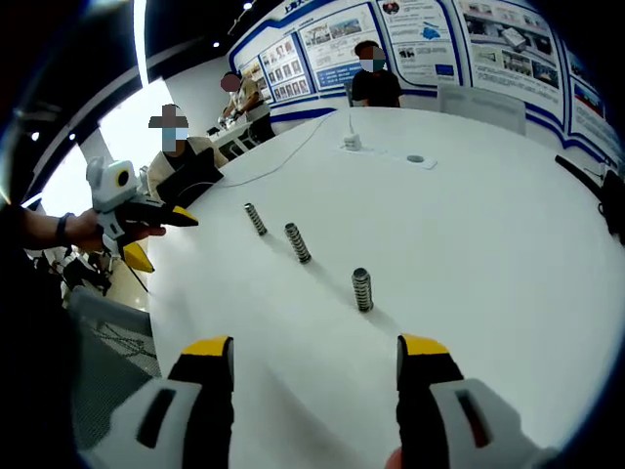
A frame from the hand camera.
By my estimate, point x=425, y=253 is 21.7 centimeters from the camera.
The camera sees point x=187, y=242 at a depth of 38.6 centimeters.
Seen from the camera, point x=306, y=203 lies at a depth of 35.5 centimeters.
Looking through the camera, point x=434, y=240 is about 22.6 centimeters away.
Checking point x=242, y=390 against point x=324, y=103, the farther from the camera turns out to be point x=324, y=103.
The picture puts point x=229, y=205 at a depth of 44.5 centimeters.
